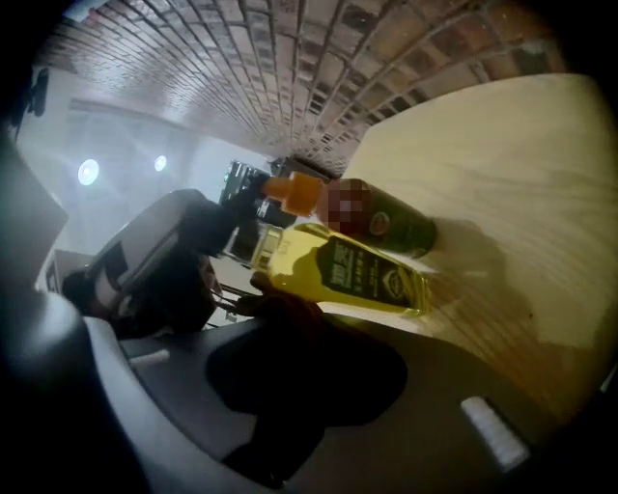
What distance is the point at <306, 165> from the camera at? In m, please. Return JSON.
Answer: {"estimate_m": 1.931}
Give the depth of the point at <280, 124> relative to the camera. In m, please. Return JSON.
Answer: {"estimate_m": 0.791}
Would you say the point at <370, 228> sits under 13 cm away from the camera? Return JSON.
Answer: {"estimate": true}
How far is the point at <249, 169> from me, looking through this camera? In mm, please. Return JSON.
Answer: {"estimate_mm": 4365}
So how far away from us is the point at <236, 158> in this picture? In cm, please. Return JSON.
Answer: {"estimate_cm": 402.2}
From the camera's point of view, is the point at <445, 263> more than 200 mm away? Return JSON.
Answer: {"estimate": false}
